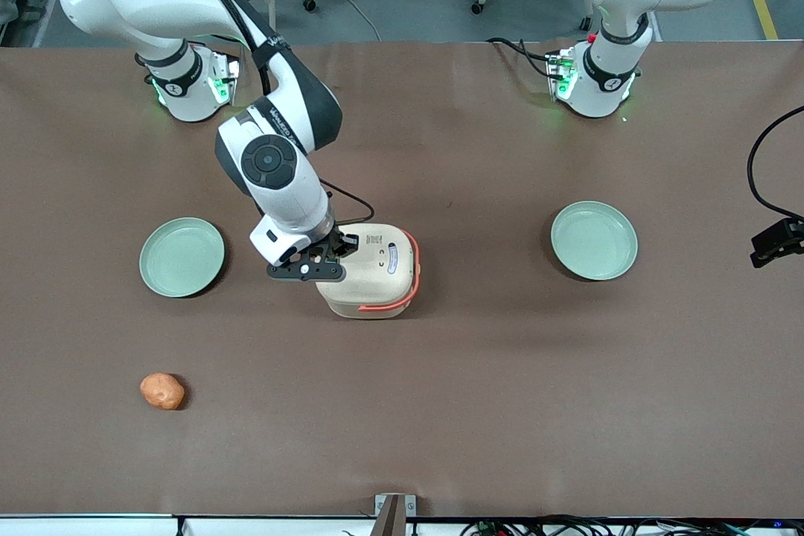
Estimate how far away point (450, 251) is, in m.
1.150
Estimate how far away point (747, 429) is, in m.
0.999
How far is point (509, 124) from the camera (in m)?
1.275
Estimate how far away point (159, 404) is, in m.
0.993
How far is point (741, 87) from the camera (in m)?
1.312
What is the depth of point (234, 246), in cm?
116.3
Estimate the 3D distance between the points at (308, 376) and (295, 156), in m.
0.597
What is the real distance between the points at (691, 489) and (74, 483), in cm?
122.3
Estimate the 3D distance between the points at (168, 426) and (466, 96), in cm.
106.7
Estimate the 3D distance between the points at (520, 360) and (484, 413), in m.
0.140
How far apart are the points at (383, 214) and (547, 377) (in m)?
0.527
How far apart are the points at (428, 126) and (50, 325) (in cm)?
100.9
